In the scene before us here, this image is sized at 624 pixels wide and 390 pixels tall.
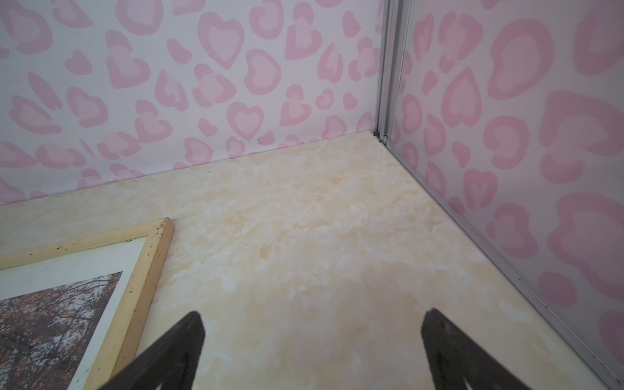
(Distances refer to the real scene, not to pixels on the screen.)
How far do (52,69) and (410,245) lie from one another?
58.9cm

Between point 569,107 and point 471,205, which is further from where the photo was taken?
point 471,205

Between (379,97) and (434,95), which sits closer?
(434,95)

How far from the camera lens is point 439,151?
0.378m

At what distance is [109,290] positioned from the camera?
0.249m

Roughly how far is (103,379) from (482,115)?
475 millimetres

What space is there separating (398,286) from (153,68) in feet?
1.595

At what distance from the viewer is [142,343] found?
0.706ft

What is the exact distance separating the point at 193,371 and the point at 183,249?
24.4 centimetres

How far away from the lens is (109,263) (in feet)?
0.908

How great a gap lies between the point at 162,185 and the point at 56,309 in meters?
0.216

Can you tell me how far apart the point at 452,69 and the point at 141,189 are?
0.547m

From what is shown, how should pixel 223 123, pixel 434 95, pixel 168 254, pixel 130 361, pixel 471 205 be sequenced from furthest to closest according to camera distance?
pixel 223 123 → pixel 434 95 → pixel 471 205 → pixel 168 254 → pixel 130 361

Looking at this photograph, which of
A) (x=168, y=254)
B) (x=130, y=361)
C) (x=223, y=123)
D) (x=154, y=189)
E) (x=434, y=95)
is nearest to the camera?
(x=130, y=361)

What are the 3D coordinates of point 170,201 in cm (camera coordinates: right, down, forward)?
(-23.8, 1.1, 37.0)

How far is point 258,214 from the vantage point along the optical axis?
1.077 ft

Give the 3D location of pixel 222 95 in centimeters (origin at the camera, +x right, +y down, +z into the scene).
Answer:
(-17.1, -17.8, 42.2)

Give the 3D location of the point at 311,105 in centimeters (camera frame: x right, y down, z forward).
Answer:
(-0.1, -17.6, 46.7)

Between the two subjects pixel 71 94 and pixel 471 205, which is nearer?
pixel 471 205

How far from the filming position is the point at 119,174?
463mm

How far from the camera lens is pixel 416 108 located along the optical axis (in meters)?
0.414

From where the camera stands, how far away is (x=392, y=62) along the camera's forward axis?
0.425 metres

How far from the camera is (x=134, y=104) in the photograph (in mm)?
401
